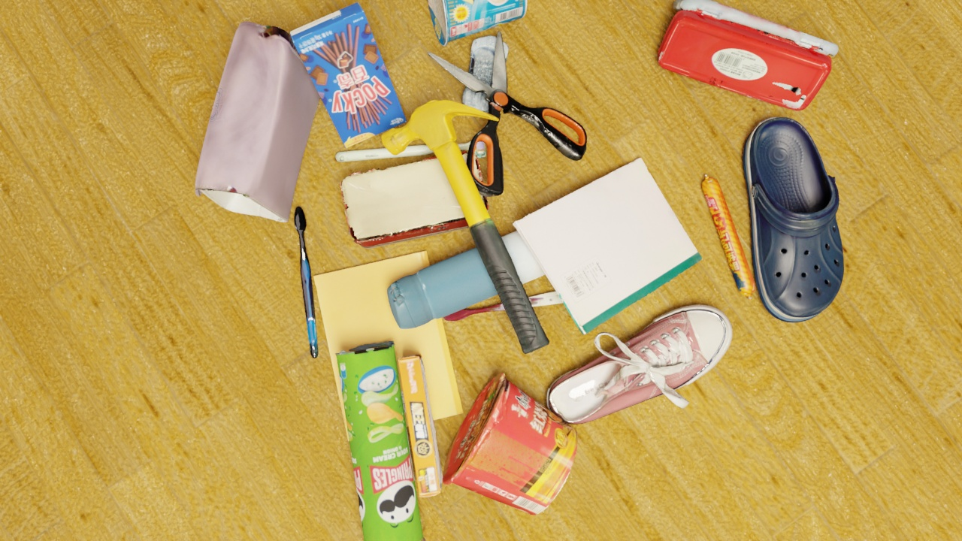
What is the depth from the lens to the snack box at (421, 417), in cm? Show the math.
Edge pixels: (409, 356), (431, 496)
Real size across the view: about 16.3 cm
Size in the image = sqrt((431 - 409)^2 + (496 - 356)^2) = 142 px
Focal length: about 690 px
Distance = focal length * real size / size in the image = 690 * 16.3 / 142 = 79.2 cm
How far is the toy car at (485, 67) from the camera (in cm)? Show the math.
Edge pixels: (498, 33), (484, 111)
Real size across the view: about 9.9 cm
Size in the image = sqrt((498 - 484)^2 + (111 - 33)^2) = 79 px
Distance = focal length * real size / size in the image = 690 * 9.9 / 79 = 86.5 cm
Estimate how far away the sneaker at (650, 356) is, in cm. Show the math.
Edge pixels: (546, 403), (731, 340)
Real size across the view: about 22.8 cm
Size in the image = sqrt((731 - 546)^2 + (403 - 340)^2) = 195 px
Distance = focal length * real size / size in the image = 690 * 22.8 / 195 = 80.7 cm
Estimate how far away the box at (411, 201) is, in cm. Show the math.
Edge pixels: (345, 214), (453, 192)
Real size across the view: about 13.4 cm
Size in the image = sqrt((453 - 345)^2 + (214 - 192)^2) = 110 px
Distance = focal length * real size / size in the image = 690 * 13.4 / 110 = 84.1 cm
